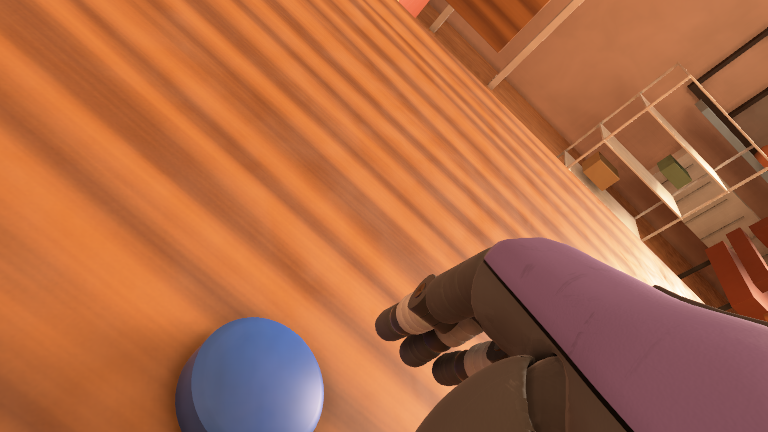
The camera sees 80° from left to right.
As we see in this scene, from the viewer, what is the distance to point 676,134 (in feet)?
9.734

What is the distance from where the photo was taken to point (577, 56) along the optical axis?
365.3 cm

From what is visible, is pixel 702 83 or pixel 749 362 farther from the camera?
pixel 702 83

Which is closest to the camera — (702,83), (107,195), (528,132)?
(107,195)

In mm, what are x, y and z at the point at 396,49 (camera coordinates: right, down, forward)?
(16, -208, 576)

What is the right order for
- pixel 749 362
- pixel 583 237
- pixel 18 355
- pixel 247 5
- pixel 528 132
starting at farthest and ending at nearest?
pixel 528 132 > pixel 583 237 > pixel 247 5 > pixel 18 355 > pixel 749 362

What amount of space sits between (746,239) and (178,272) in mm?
3464

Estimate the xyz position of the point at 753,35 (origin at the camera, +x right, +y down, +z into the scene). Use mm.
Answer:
(2603, -1272, 3251)

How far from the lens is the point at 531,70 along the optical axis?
380.8cm

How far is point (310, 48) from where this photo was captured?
0.436 m

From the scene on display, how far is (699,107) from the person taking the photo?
3.335 m

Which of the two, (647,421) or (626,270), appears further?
(626,270)

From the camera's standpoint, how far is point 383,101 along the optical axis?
468mm

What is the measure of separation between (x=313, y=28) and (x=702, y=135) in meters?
4.146

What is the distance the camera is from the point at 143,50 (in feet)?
0.965

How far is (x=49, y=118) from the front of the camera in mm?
226

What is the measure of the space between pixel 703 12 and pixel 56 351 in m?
4.188

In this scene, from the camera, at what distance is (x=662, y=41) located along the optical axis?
3432 millimetres

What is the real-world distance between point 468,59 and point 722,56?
1.829 metres

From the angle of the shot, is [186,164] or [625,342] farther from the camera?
[186,164]

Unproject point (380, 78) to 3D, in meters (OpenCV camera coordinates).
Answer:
(-0.004, -0.148, 0.496)

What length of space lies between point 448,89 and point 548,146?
3176 millimetres

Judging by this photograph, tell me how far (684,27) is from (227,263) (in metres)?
4.089
